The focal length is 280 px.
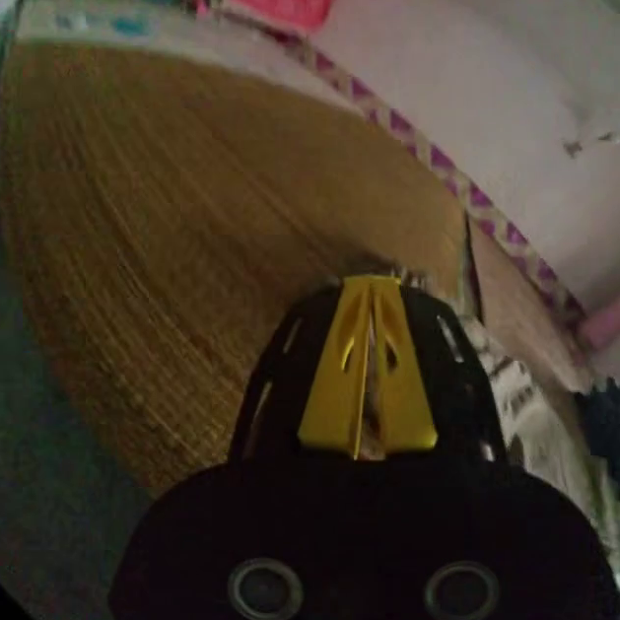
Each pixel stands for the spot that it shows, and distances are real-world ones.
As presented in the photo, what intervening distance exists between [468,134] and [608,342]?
1.91m

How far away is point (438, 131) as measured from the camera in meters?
1.46

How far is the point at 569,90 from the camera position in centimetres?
87.1

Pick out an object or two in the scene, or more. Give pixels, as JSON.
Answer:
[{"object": "dark garment", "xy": [615, 425]}, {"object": "woven straw mat", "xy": [182, 207]}]

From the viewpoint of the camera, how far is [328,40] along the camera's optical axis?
4.572 ft

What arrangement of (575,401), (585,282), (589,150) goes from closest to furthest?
(575,401) → (589,150) → (585,282)

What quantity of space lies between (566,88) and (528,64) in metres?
0.31

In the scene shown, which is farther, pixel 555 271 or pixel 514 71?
pixel 555 271

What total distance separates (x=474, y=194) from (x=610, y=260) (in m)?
1.32

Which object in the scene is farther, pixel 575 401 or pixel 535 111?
pixel 535 111

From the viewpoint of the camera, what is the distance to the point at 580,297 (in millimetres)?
1520

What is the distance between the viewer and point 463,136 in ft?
4.60

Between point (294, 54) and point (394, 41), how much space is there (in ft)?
2.44

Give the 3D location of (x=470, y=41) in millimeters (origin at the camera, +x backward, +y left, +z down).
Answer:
(-1031, -937, -1739)

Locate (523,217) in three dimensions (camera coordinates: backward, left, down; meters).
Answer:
(-1.478, -1.481, -0.632)

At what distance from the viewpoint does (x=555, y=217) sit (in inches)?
53.94

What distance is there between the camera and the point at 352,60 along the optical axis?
1.42 metres

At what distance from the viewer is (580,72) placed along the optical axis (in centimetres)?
75.4
